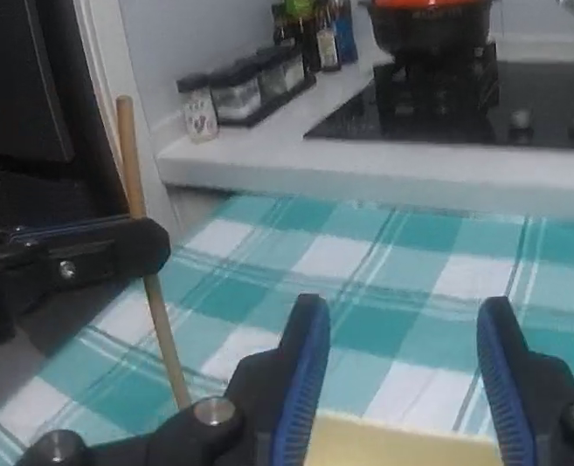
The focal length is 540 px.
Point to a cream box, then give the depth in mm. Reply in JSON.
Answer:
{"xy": [407, 441], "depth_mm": 273}

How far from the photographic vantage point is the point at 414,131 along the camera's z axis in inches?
30.26

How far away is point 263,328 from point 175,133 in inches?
19.61

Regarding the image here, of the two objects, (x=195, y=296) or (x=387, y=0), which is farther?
(x=387, y=0)

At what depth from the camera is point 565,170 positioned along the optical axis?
0.591m

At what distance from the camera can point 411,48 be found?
2.734 feet

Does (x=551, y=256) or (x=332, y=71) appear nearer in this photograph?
(x=551, y=256)

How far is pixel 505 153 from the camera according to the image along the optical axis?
0.664 metres

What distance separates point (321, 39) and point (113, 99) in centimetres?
52.2

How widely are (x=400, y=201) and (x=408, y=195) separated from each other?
0.015m

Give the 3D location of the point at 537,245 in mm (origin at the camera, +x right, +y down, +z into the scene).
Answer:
(282, 19, 563)

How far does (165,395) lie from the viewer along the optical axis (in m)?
0.507

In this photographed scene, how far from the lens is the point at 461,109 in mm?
805

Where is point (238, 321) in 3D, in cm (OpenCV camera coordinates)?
(-5.4, 9.7, 58.4)

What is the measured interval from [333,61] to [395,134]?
441 mm

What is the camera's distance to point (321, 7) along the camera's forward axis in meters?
1.107

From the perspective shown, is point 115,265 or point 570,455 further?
point 115,265

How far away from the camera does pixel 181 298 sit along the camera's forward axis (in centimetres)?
64.1
